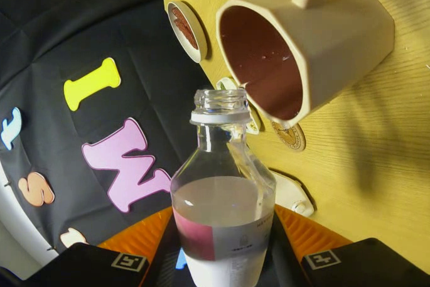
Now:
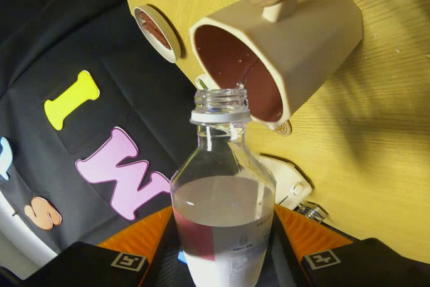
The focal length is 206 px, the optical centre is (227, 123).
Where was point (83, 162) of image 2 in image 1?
[90, 146]
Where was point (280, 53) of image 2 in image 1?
[307, 37]
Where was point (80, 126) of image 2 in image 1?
[95, 111]
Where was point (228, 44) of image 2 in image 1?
[254, 36]
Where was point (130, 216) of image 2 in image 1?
[124, 209]
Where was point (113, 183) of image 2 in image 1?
[115, 172]
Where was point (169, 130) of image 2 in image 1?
[178, 131]
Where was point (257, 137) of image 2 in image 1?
[267, 149]
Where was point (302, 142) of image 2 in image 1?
[313, 160]
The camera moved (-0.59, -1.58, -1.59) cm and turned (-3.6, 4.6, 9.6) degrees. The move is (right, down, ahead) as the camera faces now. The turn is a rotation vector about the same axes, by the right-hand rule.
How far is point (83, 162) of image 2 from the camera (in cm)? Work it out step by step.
Match in image 1: (90, 146)
Lens distortion: too large to triangulate
Estimated depth ≈ 67.0 cm
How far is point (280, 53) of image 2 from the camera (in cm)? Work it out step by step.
Match in image 1: (307, 37)
Lens distortion: too large to triangulate
Estimated depth ≈ 10.2 cm
